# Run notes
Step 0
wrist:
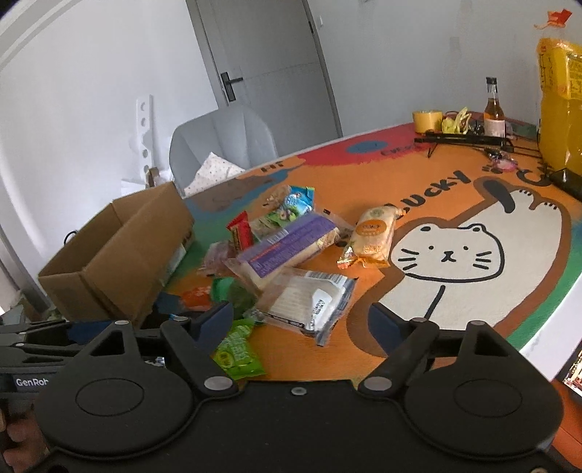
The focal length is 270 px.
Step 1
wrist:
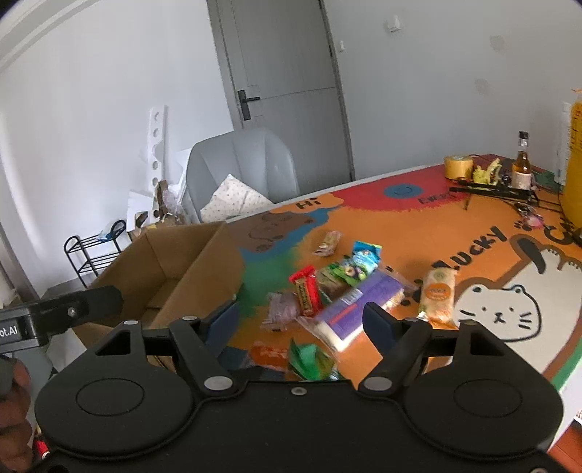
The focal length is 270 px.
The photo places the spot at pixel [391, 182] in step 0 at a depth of 40 centimeters.
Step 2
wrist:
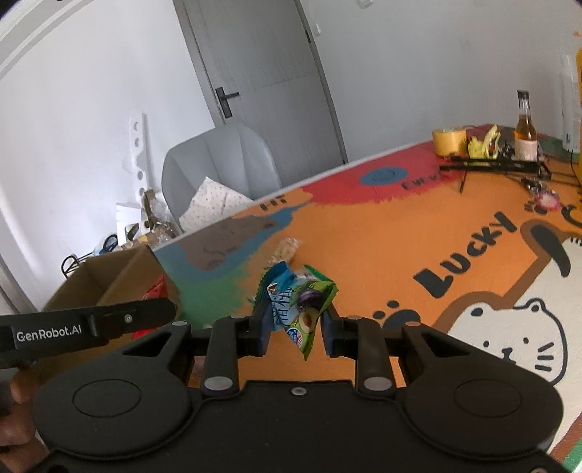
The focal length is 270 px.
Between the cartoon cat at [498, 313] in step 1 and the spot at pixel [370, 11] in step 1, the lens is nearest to the cartoon cat at [498, 313] in step 1.
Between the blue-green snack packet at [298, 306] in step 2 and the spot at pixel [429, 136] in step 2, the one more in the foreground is the blue-green snack packet at [298, 306] in step 2.
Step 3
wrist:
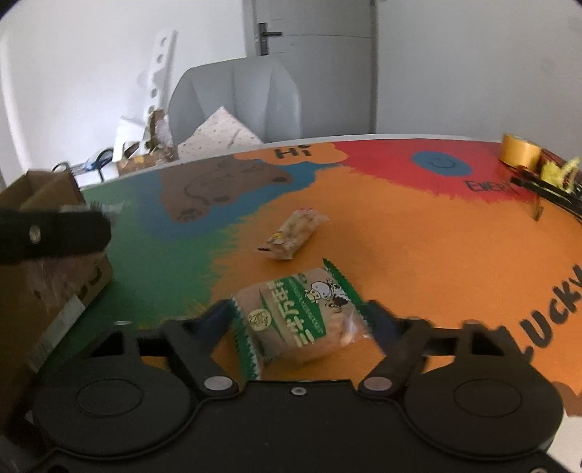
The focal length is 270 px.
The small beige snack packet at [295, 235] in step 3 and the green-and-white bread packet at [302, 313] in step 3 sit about 8 centimeters from each other.
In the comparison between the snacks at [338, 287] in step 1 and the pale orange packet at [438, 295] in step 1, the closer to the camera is the pale orange packet.
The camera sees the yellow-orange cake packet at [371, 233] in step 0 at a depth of 27 centimeters.
